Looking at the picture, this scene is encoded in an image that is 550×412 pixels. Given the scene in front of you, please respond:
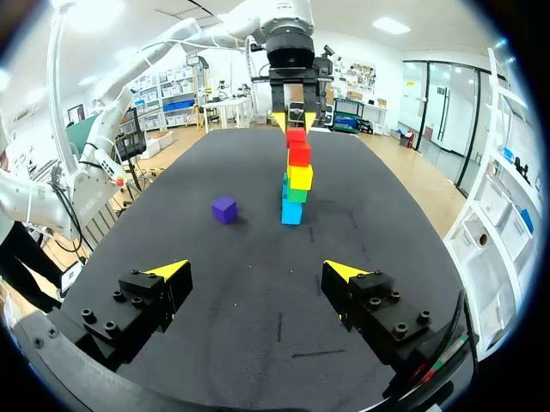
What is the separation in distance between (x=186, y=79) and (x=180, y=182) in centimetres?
455.8

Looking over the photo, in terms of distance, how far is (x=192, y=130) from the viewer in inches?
150.44

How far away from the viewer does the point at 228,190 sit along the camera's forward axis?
1.227ft

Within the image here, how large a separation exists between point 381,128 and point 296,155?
5077 mm

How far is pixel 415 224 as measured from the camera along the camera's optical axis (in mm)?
275

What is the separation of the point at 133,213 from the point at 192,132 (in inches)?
152.80

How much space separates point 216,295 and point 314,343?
5.00 inches

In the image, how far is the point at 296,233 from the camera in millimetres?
277

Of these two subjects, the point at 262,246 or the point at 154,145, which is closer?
the point at 262,246

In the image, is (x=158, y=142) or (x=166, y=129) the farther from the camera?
(x=166, y=129)

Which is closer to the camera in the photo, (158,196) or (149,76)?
(158,196)

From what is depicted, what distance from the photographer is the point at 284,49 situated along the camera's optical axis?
17.4 cm

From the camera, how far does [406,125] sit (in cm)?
359.0

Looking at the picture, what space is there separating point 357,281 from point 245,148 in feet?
1.836

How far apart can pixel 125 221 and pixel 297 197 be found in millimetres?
338

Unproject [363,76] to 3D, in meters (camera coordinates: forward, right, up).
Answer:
(3.391, 2.633, 3.236)

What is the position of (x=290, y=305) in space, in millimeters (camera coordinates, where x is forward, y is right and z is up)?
(183, 32, -122)

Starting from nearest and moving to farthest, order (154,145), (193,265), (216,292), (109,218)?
1. (216,292)
2. (193,265)
3. (109,218)
4. (154,145)

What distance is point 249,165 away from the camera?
0.471m

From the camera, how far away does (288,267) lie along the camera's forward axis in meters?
0.227

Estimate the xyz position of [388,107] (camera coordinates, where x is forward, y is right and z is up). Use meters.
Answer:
(3.670, 3.491, 2.577)

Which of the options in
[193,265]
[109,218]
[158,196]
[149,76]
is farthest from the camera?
[149,76]

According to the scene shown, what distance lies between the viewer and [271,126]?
3.791m
